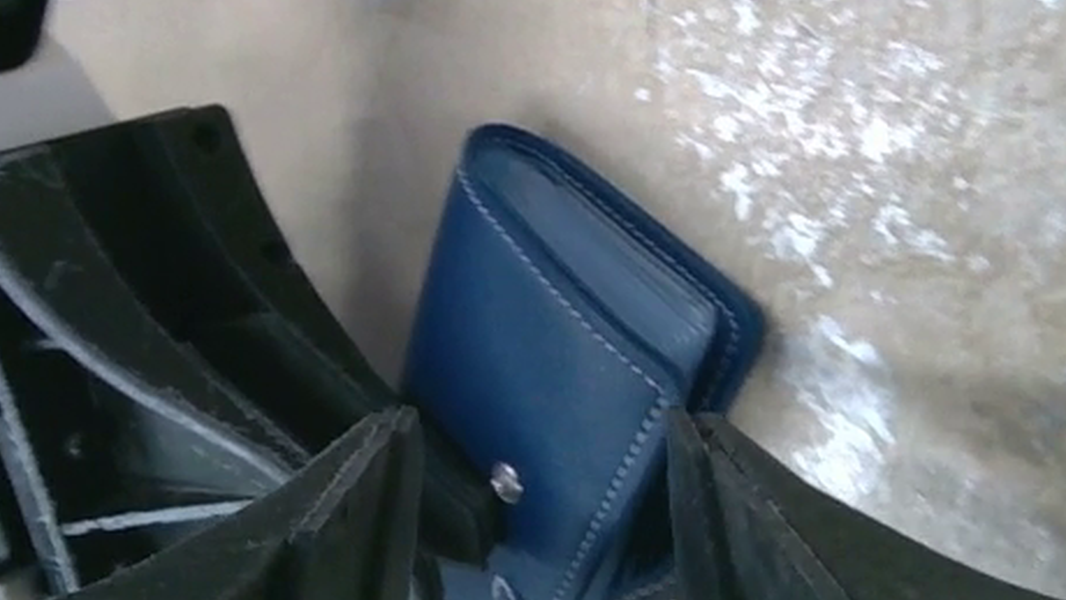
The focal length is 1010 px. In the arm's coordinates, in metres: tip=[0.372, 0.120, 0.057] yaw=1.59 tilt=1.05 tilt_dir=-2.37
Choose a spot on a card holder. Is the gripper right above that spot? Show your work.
Card holder: at (585, 332)
Where the gripper would land: (679, 350)
Gap right in the image ≈ -0.019 m
Gap up in the image ≈ 0.000 m
Image right, in the arm's axes = (cos(yaw), sin(yaw)) = (cos(1.59), sin(1.59)) = (-0.019, 1.000)
Image up, in the arm's axes = (-sin(yaw), cos(yaw)) = (-1.000, -0.019)
Move = gap right × image right + gap up × image up = -0.019 × (-0.019, 1.000) + 0.000 × (-1.000, -0.019) = (0.000, -0.019) m
Target = tip + move = (0.372, 0.120) + (0.000, -0.019) = (0.372, 0.101) m
Length of the move = √(0.000² + (-0.019)²) = 0.019 m
Lined up (within 0.02 m)? 0.019 < 0.02, so yes
